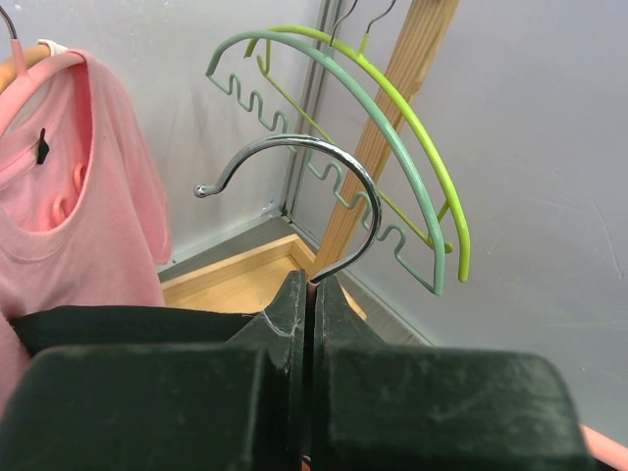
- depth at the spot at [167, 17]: 0.484 m
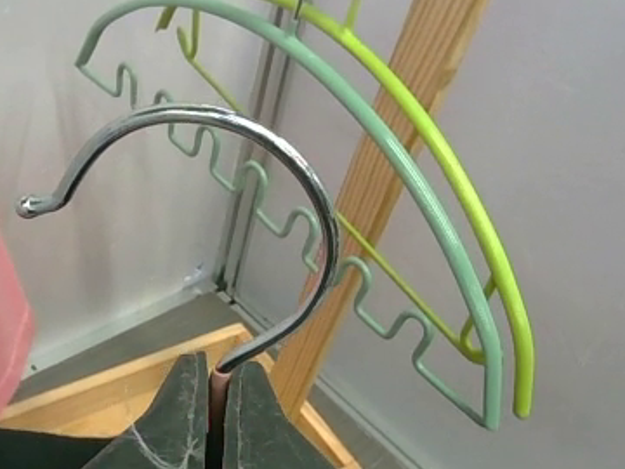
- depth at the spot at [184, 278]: 0.938 m
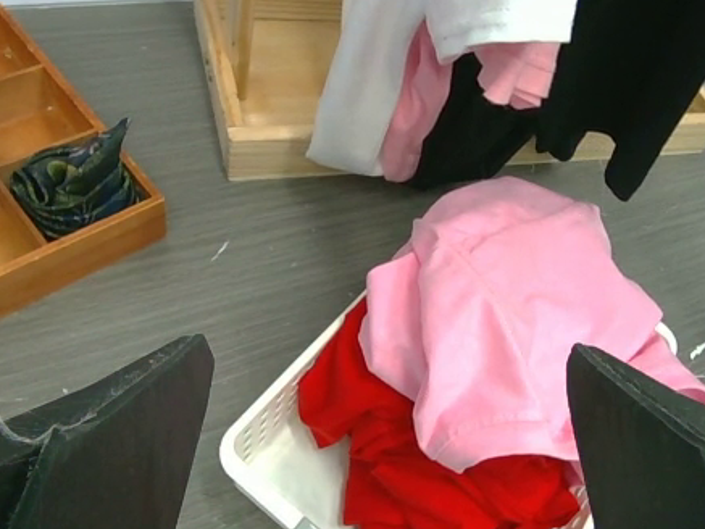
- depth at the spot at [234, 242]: 0.543 m
